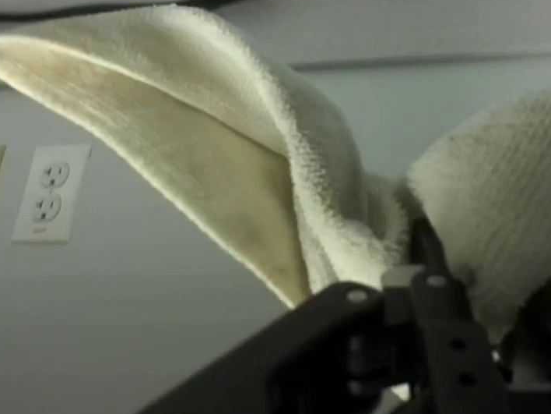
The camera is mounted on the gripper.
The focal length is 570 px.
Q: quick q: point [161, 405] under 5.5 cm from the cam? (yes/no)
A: no
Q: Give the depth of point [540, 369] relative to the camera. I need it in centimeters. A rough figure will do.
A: approximately 10 cm
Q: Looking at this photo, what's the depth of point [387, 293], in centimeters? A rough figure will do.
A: approximately 13 cm
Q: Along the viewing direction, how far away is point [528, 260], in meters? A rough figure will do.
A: approximately 0.13 m
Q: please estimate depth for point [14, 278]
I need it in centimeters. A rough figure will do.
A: approximately 68 cm
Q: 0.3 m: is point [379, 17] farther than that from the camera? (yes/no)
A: yes
